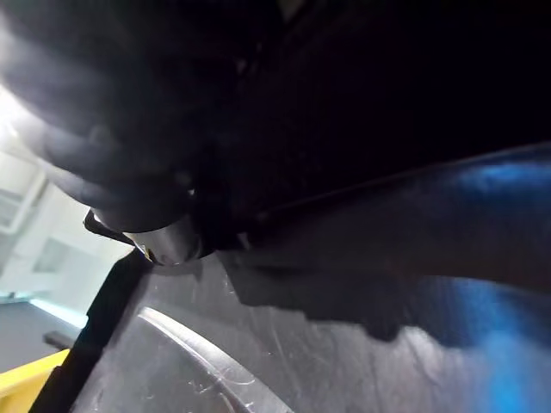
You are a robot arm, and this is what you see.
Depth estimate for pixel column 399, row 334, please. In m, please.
0.063
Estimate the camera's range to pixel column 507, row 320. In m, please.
0.052
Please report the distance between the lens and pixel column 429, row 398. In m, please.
0.066
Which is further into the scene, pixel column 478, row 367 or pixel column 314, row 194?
pixel column 314, row 194
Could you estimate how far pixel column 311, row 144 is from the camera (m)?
0.090
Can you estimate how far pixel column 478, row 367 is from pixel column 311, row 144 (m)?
0.076
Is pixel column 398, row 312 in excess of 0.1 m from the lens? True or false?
false
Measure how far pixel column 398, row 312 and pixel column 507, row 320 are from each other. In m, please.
0.020
